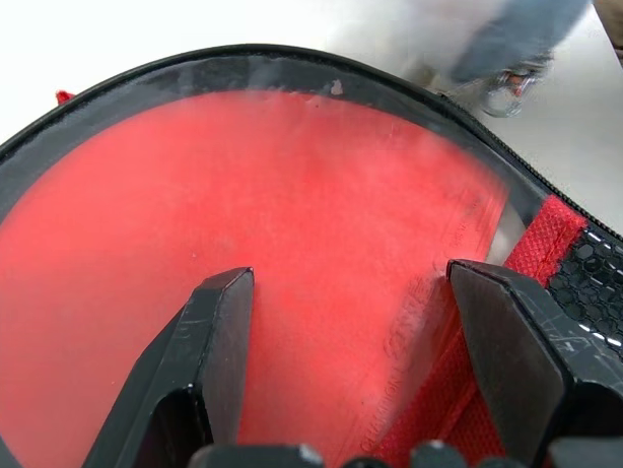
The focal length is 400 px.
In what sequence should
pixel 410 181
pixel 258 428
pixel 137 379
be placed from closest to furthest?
pixel 137 379 < pixel 258 428 < pixel 410 181

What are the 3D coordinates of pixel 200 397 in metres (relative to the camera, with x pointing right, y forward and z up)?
(-0.017, 0.061, -0.025)

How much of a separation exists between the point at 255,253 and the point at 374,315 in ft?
0.128

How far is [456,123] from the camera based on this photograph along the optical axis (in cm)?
14.2

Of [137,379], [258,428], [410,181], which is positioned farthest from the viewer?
[410,181]

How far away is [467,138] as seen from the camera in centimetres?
13.9

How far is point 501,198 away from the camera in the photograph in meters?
0.127

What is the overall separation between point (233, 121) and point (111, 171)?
0.046 meters

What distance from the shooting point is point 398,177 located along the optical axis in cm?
13.2

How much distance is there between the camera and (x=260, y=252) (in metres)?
0.119

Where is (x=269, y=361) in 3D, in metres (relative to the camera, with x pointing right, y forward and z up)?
(-0.011, 0.101, -0.032)

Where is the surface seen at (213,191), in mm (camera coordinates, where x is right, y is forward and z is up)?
(-32, 131, 14)

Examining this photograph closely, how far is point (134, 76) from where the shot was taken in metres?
0.157

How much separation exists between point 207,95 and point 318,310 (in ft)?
0.317

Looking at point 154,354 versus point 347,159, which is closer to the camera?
point 154,354

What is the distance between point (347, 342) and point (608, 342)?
0.062m

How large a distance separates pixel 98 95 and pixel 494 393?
0.163 meters

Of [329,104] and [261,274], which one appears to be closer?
[261,274]

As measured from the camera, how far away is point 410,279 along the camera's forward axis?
0.112 metres

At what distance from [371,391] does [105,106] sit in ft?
0.452

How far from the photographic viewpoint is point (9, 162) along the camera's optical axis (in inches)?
5.39

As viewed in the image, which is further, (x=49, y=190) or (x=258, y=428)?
(x=49, y=190)

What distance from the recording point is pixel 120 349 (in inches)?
4.13
